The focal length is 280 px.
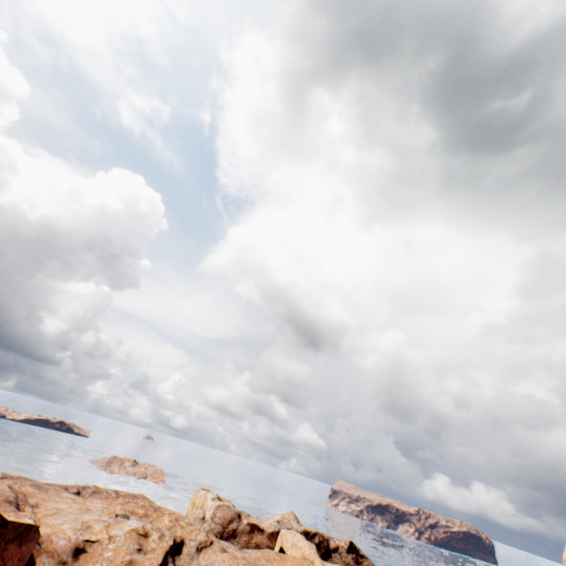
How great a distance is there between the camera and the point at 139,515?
49406 mm

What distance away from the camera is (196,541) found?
3544 centimetres

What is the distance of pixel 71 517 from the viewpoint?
103ft

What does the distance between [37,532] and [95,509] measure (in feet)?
93.2

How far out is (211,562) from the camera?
32.5 m

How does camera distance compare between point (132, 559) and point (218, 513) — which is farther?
point (218, 513)

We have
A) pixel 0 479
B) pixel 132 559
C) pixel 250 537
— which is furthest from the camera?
pixel 250 537

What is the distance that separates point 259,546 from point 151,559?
117ft

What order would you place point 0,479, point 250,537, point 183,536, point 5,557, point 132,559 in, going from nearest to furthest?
point 5,557 → point 132,559 → point 0,479 → point 183,536 → point 250,537

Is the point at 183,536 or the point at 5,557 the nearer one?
the point at 5,557

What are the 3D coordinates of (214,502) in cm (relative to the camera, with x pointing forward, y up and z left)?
(5741, -4458, 1390)

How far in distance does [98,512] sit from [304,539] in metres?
37.6

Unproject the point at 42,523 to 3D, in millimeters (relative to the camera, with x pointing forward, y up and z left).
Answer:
(27328, -23272, 23272)

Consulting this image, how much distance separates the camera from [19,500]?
2844 centimetres

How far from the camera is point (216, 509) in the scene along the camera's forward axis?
183ft

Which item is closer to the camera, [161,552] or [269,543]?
[161,552]

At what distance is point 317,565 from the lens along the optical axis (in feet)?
145

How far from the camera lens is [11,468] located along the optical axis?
2938 inches

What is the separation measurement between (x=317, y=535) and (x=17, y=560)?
2593 inches

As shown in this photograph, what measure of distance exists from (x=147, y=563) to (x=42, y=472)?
3097 inches

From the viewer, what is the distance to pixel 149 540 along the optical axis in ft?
103

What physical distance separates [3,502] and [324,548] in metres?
61.3

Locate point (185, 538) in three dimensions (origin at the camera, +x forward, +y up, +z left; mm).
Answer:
(35125, -31667, 12129)
